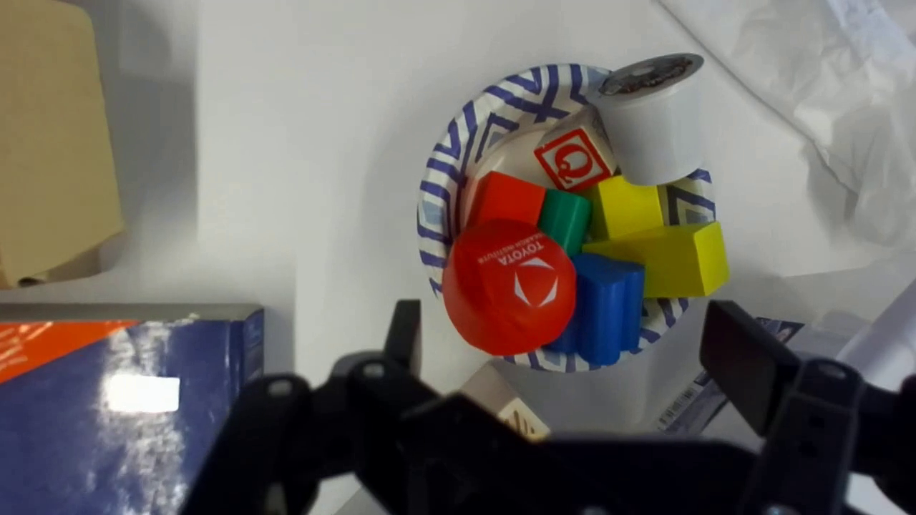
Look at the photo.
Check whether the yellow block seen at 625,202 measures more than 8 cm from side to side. No.
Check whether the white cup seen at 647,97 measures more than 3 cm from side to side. Yes.
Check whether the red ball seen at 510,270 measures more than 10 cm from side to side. No.
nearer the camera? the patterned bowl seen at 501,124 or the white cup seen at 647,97 The white cup.
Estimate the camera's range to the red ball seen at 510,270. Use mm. 213 mm.
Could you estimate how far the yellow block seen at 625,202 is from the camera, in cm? 26.4 cm.
